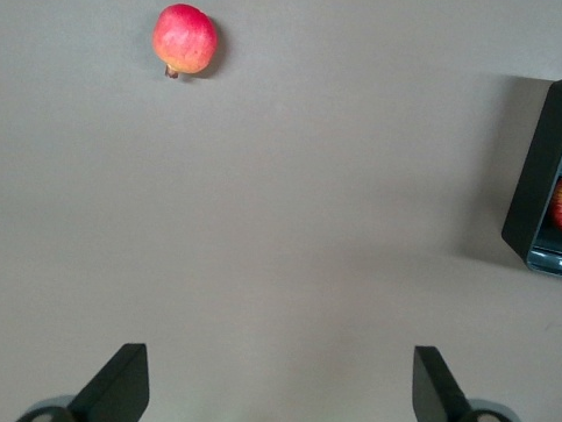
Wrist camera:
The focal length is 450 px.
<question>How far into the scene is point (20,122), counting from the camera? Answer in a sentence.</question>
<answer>The camera is 25.0 inches from point (20,122).</answer>
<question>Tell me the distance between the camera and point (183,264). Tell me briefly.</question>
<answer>Maybe 26.0 inches.</answer>
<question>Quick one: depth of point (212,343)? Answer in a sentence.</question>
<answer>The camera is 27.0 inches from point (212,343).</answer>
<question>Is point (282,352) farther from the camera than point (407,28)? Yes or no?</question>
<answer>yes</answer>
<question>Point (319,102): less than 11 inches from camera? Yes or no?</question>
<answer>no</answer>
